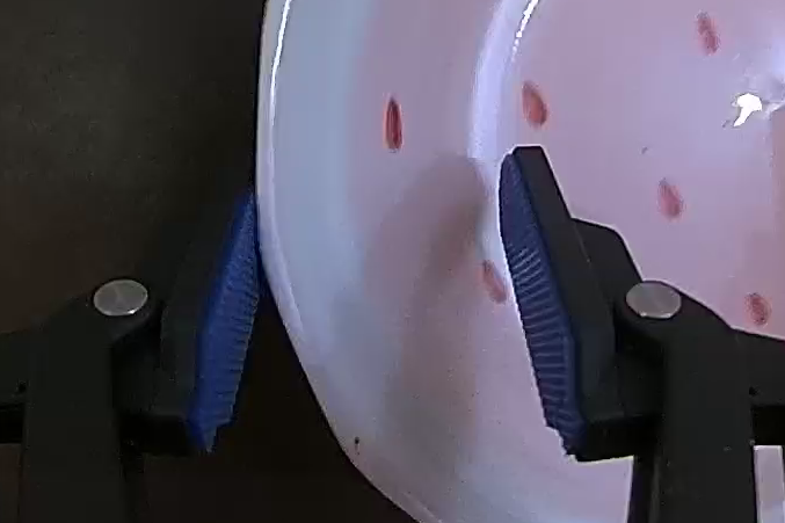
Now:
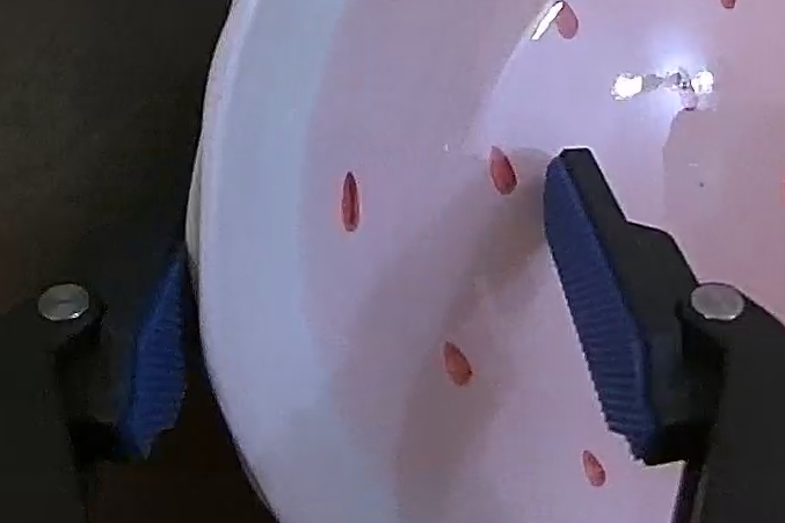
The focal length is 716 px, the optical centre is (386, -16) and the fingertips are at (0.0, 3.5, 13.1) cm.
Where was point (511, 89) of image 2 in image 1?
[538, 32]
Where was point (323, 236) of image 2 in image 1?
[369, 155]
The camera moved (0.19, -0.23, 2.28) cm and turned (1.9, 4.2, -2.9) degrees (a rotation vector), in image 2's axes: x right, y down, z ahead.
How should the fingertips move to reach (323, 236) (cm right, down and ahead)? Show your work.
In image 1: (369, 155)
Lens distortion: too large to triangulate
Depth by eye ~ 9.8 cm
Right of the camera = (x - centre x) * depth / focal length = (323 - 386) * 9.8 / 716 = -0.9 cm
Down from the camera = (y - centre y) * depth / focal length = (236 - (-16)) * 9.8 / 716 = 3.4 cm
Offset = (right, down, depth) - fingertips = (-0.9, 3.4, 9.8) - (0.0, 3.5, 13.1) = (-0.9, -0.1, -3.3) cm
Is that point where the fingertips would close? maybe
